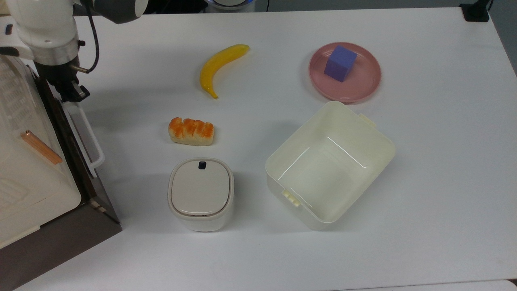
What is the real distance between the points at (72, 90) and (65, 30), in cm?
20.3
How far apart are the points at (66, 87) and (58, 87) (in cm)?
2.1
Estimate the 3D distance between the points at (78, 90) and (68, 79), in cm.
3.4
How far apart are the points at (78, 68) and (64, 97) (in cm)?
11.1
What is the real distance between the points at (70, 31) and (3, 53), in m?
0.12
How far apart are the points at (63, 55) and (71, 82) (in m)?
0.09
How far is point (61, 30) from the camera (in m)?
0.56
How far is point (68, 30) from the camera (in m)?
0.58
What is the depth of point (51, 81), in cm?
71.7
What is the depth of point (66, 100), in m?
0.77
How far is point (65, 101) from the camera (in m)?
0.77
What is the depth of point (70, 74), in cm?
66.4
